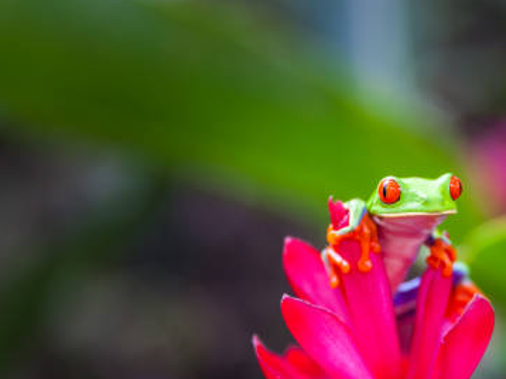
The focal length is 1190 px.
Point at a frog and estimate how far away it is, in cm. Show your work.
Location: (399, 226)
Edge pixels: (325, 263), (462, 191)
Apparent size = √((462 − 325)² + (263 − 191)²) = 155 px
Actual size ≈ 2.5 cm
Depth = focal length × actual size ÷ apparent size = 1190 × 2.5 ÷ 155 = 19.2 cm
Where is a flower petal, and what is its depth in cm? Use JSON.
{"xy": [373, 317], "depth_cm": 19.2}
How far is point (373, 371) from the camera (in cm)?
19.5
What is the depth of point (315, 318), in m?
0.184
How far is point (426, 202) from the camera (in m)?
0.192
